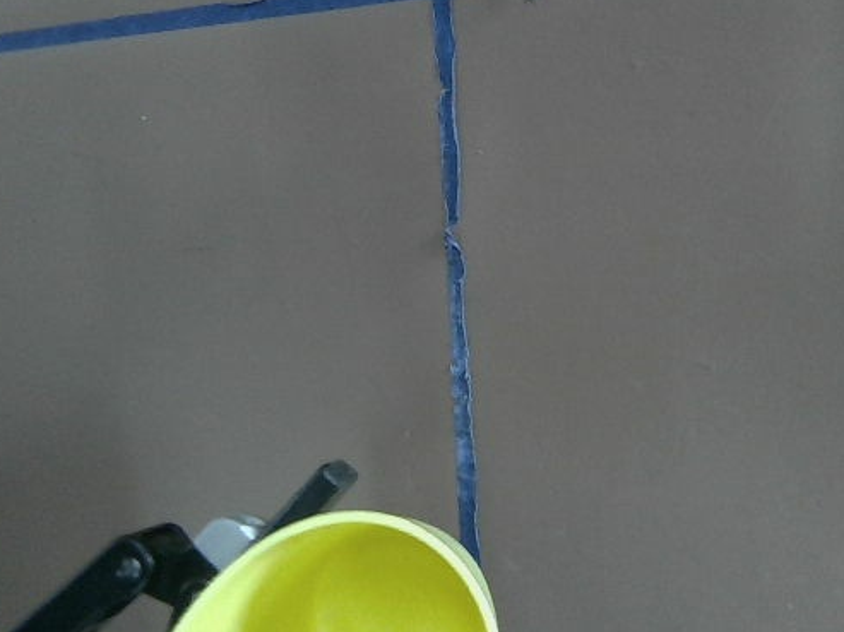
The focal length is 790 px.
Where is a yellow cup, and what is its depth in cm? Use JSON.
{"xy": [346, 593], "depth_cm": 21.3}
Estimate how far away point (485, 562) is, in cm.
37.8
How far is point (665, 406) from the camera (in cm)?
33.5
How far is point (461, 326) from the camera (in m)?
0.361
